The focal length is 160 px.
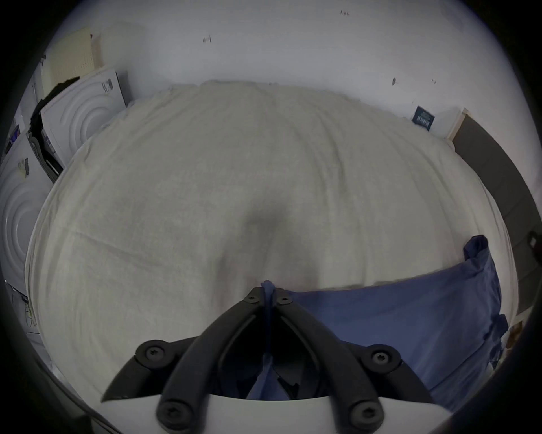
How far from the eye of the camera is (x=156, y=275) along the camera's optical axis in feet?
0.425

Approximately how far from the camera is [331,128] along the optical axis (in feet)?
0.946

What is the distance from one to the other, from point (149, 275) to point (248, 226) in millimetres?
120

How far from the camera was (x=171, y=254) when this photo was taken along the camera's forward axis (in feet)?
0.469

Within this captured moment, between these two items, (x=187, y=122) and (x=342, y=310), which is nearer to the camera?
(x=342, y=310)

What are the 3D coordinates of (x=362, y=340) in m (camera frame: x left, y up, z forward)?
(-0.090, -0.121, 0.111)

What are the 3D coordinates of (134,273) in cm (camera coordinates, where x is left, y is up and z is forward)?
(14.9, -6.1, 12.7)

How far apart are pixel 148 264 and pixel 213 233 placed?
0.271ft

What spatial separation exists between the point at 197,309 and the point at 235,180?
0.492 ft

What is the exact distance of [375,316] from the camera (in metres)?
0.122

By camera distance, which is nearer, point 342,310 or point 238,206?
point 342,310

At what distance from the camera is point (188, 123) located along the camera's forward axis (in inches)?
11.16

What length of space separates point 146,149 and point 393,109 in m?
1.128

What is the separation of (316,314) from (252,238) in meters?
0.095

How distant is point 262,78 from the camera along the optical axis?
2.028ft

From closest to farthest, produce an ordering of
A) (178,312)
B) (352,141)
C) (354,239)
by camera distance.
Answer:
(178,312) < (354,239) < (352,141)

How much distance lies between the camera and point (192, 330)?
10.8 centimetres

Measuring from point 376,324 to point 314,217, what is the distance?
0.136m

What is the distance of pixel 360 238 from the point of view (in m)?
0.160

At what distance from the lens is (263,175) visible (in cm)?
19.9

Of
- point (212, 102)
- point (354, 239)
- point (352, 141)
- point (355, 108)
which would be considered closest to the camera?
point (354, 239)

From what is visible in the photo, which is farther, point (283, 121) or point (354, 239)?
point (283, 121)

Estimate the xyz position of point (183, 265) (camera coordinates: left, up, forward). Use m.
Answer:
(0.086, -0.047, 0.139)
